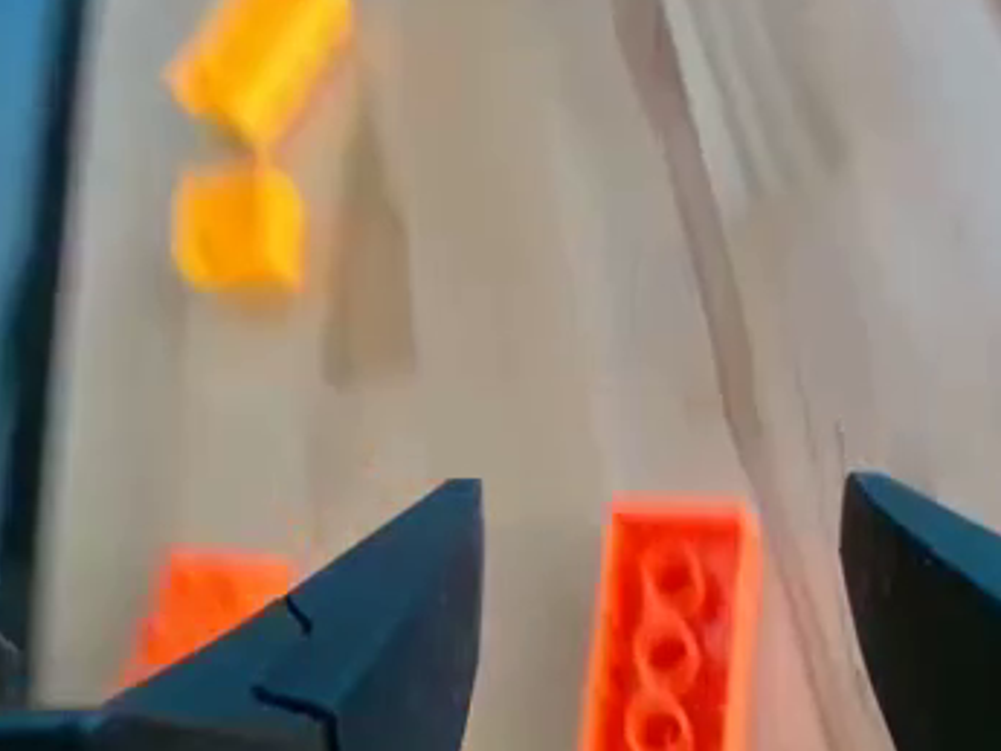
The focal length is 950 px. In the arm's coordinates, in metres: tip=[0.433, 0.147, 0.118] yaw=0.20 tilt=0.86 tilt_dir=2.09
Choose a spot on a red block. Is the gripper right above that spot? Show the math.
Red block: at (668, 659)
Going straight down, the gripper lands at: (809, 655)
Offset right in the image ≈ -0.027 m
Offset up in the image ≈ -0.003 m
Image right, in the arm's axes = (cos(yaw), sin(yaw)) = (cos(0.20), sin(0.20)) = (0.980, 0.199)
Image up, in the arm's axes = (-sin(yaw), cos(yaw)) = (-0.199, 0.980)
Move = offset right × image right + offset up × image up = -0.027 × (0.980, 0.199) + (-0.003) × (-0.199, 0.980) = (-0.026, -0.008) m
Target = tip + move = (0.433, 0.147) + (-0.026, -0.008) = (0.407, 0.139) m
Distance to move = √((-0.026)² + (-0.008)²) = 0.027 m
Lined up (within 0.02 m)? 0.027 ≥ 0.02, so no
